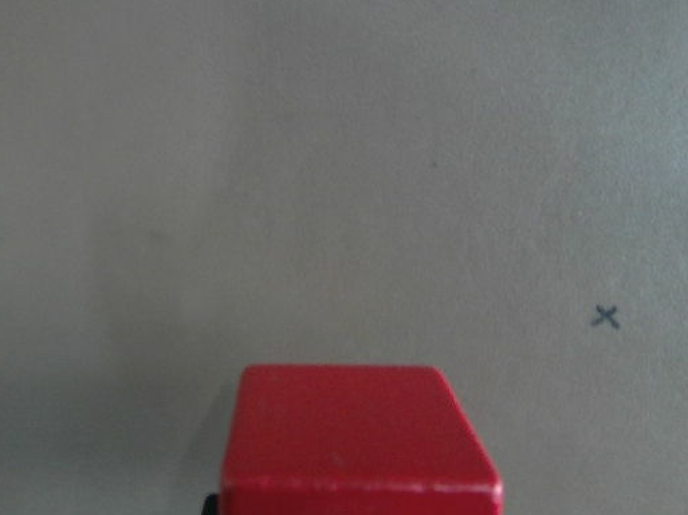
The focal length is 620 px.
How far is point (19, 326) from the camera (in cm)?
18.4
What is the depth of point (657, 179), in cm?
17.8
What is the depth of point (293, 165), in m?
0.178
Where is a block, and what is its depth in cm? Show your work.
Location: (330, 441)
Edges: (230, 440), (478, 440)
Apparent size = 478 - 230 = 248 px
Actual size: about 4.6 cm
Distance from the camera = focal length * actual size / apparent size = 620 * 4.6 / 248 = 11.5 cm
